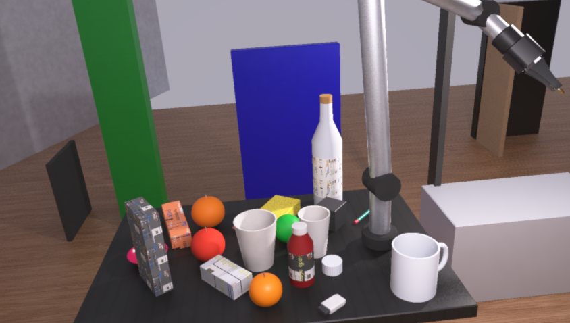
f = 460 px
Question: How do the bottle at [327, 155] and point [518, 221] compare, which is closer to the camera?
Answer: bottle at [327, 155]

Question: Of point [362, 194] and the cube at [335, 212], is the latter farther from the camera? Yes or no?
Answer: no

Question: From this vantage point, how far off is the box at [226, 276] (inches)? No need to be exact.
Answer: 36

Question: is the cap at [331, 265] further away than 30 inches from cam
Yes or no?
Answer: yes

